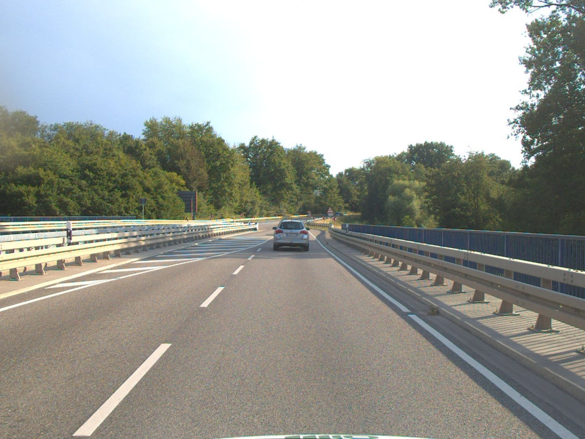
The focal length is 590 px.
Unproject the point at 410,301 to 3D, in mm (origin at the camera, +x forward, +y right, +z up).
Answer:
(11160, 2235, -1484)

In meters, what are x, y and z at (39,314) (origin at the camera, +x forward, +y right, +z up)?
(9.31, -3.96, -1.41)

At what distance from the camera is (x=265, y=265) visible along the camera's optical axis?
19.6 m

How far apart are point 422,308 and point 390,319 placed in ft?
4.55

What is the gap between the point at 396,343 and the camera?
735 centimetres

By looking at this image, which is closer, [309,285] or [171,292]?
[171,292]

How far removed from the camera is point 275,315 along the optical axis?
9.50 m

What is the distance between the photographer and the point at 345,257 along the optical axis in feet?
83.0

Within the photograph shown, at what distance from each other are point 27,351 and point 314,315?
437 centimetres

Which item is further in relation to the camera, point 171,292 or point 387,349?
point 171,292

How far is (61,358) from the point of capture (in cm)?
634

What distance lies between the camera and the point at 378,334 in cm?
794

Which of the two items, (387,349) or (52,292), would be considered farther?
(52,292)

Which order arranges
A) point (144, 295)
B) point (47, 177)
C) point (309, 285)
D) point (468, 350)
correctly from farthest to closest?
point (47, 177), point (309, 285), point (144, 295), point (468, 350)

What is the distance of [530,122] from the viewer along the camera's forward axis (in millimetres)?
47908

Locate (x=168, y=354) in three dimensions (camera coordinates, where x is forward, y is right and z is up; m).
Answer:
(6.62, -1.38, -1.44)

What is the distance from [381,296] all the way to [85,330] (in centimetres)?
606

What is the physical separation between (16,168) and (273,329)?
79.4 meters

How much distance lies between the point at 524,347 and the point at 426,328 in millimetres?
1836

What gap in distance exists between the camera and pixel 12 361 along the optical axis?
20.5 feet

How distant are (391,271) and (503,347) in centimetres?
978

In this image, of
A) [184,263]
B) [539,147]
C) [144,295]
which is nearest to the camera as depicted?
[144,295]

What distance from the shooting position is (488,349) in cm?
704
